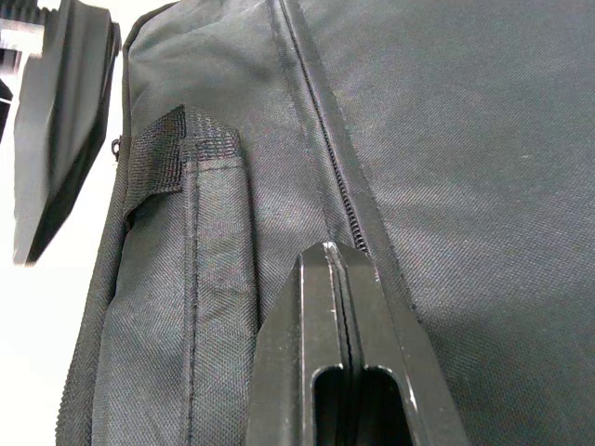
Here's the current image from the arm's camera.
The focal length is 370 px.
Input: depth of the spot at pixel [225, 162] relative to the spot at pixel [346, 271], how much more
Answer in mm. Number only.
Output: 48
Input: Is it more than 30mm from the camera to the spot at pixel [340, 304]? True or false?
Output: True
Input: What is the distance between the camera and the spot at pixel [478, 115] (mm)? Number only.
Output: 117
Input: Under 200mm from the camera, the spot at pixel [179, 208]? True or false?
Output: True
